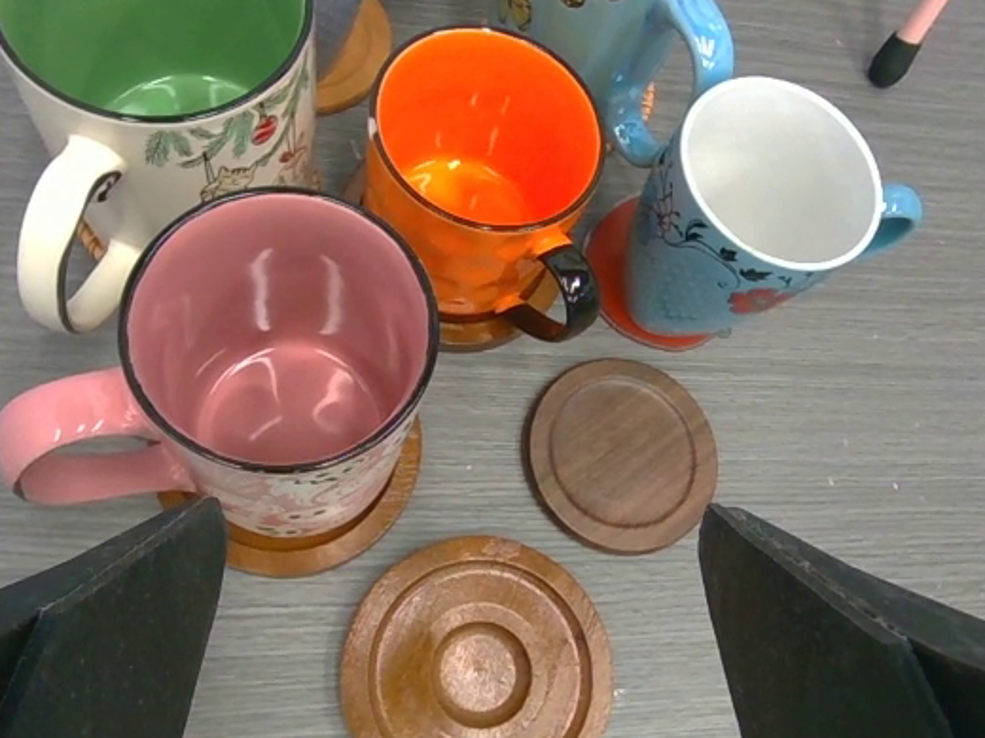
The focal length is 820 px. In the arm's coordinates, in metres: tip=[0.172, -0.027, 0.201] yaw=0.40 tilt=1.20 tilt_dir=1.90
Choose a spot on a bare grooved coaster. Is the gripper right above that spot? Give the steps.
Bare grooved coaster: pixel (478, 674)
Spot straight below the gripper: (379, 608)
Error right in the picture ≈ 0.041 m
Error up in the picture ≈ -0.025 m
Picture right, in the arm's axes = (cos(yaw), sin(yaw)) = (cos(0.40), sin(0.40)) = (0.921, 0.389)
Picture up, in the arm's axes = (-sin(yaw), cos(yaw)) = (-0.389, 0.921)
Move = error right × picture right + error up × picture up = 0.041 × (0.921, 0.389) + (-0.025) × (-0.389, 0.921) = (0.047, -0.007) m
Goal = tip + move = (0.172, -0.027) + (0.047, -0.007) = (0.219, -0.034) m
Length of the move = √(0.047² + (-0.007)²) = 0.048 m
Lined up (within 0.02 m)? 0.048 ≥ 0.02, so no
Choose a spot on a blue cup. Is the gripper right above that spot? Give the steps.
Blue cup: pixel (768, 207)
Spot straight below the gripper: (379, 608)
Error right in the picture ≈ 0.153 m
Error up in the picture ≈ 0.163 m
Picture right, in the arm's axes = (cos(yaw), sin(yaw)) = (cos(0.40), sin(0.40)) = (0.921, 0.389)
Picture up, in the arm's axes = (-sin(yaw), cos(yaw)) = (-0.389, 0.921)
Move = error right × picture right + error up × picture up = 0.153 × (0.921, 0.389) + 0.163 × (-0.389, 0.921) = (0.078, 0.210) m
Goal = tip + move = (0.172, -0.027) + (0.078, 0.210) = (0.250, 0.183) m
Length of the move = √(0.078² + 0.210²) = 0.224 m
Lined up (within 0.02 m)? 0.224 ≥ 0.02, so no
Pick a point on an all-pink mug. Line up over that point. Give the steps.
All-pink mug: pixel (266, 381)
Spot straight below the gripper: (379, 608)
Error right in the picture ≈ -0.049 m
Error up in the picture ≈ 0.087 m
Picture right, in the arm's axes = (cos(yaw), sin(yaw)) = (cos(0.40), sin(0.40)) = (0.921, 0.389)
Picture up, in the arm's axes = (-sin(yaw), cos(yaw)) = (-0.389, 0.921)
Move = error right × picture right + error up × picture up = -0.049 × (0.921, 0.389) + 0.087 × (-0.389, 0.921) = (-0.079, 0.061) m
Goal = tip + move = (0.172, -0.027) + (-0.079, 0.061) = (0.093, 0.034) m
Length of the move = √((-0.079)² + 0.061²) = 0.100 m
Lined up already (within 0.02 m)? 0.100 ≥ 0.02, so no
